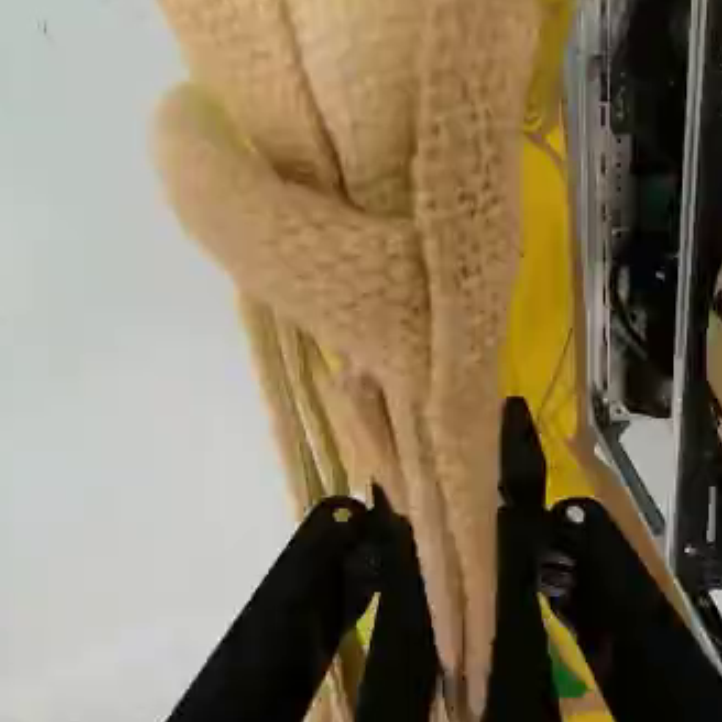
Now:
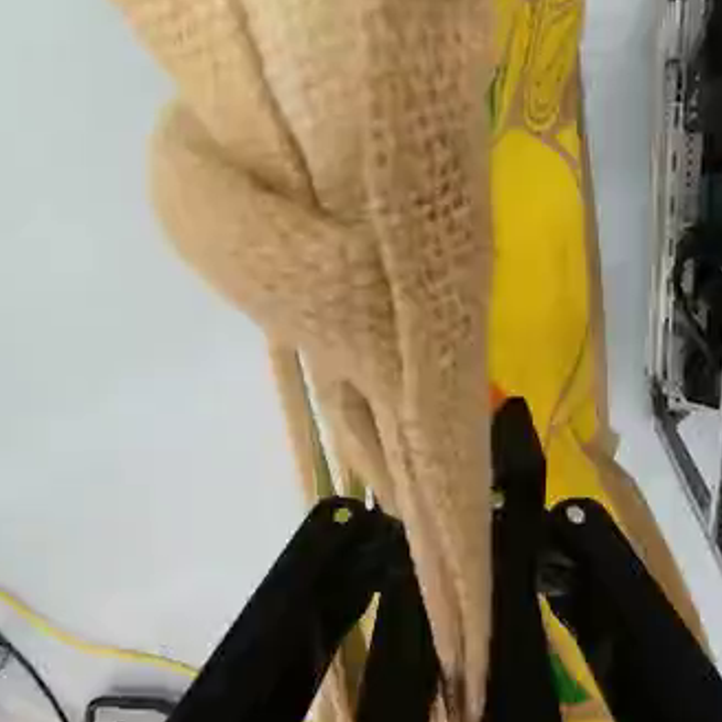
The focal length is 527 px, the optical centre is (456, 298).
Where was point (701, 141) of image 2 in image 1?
[629, 143]
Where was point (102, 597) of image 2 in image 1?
out of view
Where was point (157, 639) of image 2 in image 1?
out of view
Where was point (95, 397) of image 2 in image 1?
out of view
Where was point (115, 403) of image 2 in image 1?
out of view
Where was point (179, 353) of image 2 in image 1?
[59, 404]
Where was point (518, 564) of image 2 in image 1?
on the gripper
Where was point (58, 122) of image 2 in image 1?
out of view
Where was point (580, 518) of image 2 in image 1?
on the gripper
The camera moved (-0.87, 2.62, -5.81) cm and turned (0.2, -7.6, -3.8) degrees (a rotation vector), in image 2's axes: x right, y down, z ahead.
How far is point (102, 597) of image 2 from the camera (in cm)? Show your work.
Match in image 1: out of view, so can't triangulate
Estimated depth ≈ 102.9 cm
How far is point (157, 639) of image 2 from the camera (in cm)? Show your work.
Match in image 1: out of view, so can't triangulate
Estimated depth ≈ 106.0 cm
